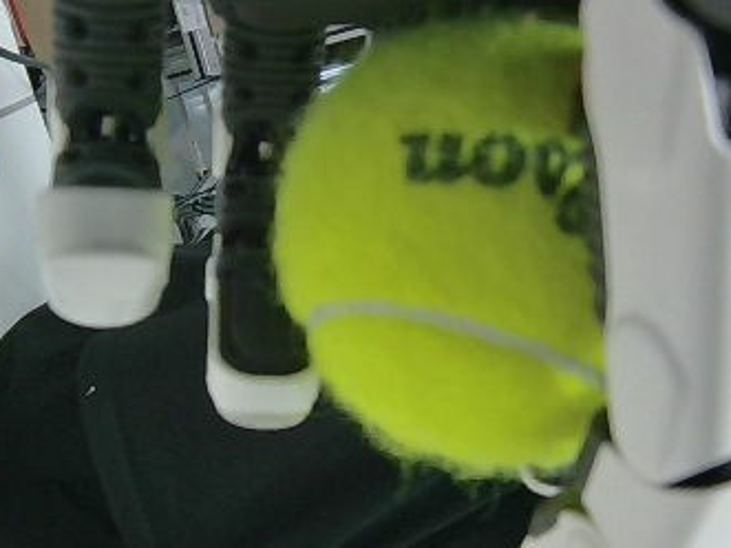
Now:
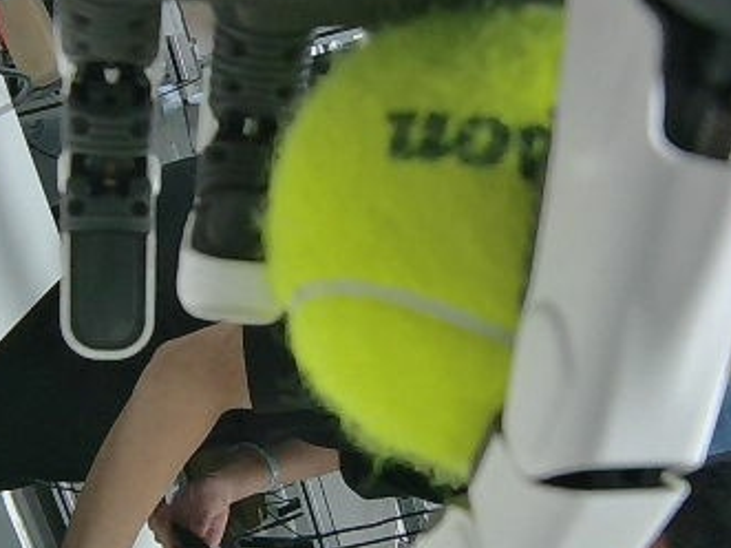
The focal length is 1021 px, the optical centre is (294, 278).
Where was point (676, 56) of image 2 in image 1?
on the gripper
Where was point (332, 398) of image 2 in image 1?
moved
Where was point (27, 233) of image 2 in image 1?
hidden
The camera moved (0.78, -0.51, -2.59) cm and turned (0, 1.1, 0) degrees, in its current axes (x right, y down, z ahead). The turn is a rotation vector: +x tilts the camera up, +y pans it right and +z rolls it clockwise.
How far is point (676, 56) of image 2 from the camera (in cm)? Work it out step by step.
In image 1: it moves with the camera, so can't triangulate
Estimated depth: about 7.6 cm
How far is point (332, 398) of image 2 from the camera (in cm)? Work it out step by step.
In image 1: it moved, so can't triangulate
Estimated depth: about 11.9 cm
